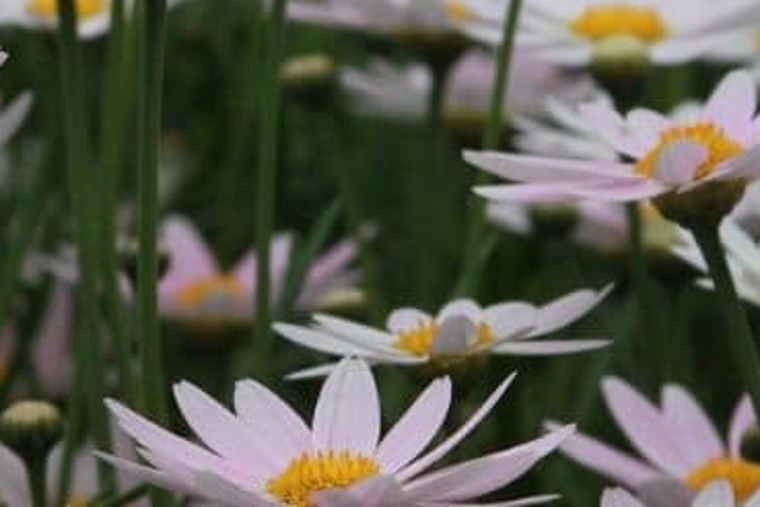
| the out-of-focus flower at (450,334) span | 0.038m |
